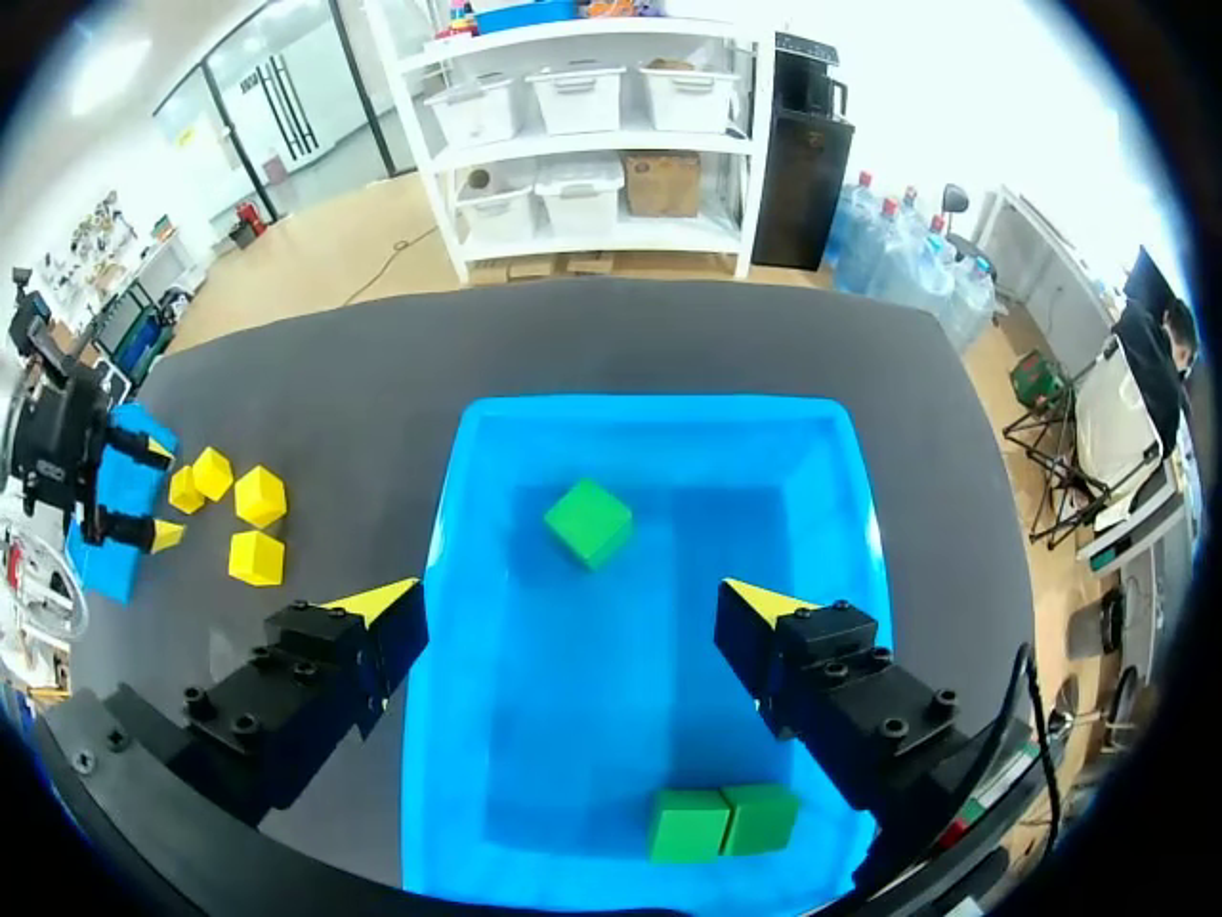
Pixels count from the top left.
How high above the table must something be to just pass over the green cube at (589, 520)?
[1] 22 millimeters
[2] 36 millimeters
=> 2
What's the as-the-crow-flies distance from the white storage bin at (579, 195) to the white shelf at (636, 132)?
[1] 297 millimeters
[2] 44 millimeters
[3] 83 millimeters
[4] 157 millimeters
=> 1
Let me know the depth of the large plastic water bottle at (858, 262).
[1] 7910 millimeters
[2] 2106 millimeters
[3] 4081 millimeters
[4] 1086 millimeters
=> 4
